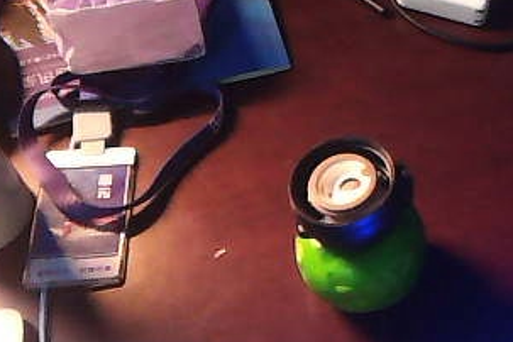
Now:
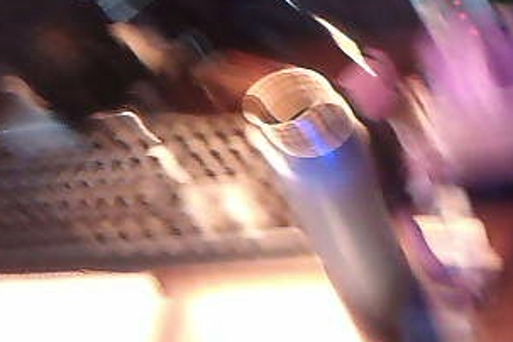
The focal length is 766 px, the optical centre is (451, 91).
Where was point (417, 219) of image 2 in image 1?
[45, 147]
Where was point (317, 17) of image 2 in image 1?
out of view
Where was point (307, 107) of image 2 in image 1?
out of view
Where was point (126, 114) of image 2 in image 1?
out of view
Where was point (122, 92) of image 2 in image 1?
out of view
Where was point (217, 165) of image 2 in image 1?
out of view
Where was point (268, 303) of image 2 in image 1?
out of view
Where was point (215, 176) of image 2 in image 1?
out of view
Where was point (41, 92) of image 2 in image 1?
out of view
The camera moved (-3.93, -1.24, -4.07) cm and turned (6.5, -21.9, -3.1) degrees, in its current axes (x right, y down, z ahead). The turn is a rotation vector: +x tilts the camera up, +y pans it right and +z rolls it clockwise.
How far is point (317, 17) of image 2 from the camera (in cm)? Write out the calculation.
Match in image 1: out of view, so can't triangulate
Estimated depth ≈ 88.8 cm
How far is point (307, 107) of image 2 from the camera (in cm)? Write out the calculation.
Match in image 1: out of view, so can't triangulate
Estimated depth ≈ 52.6 cm
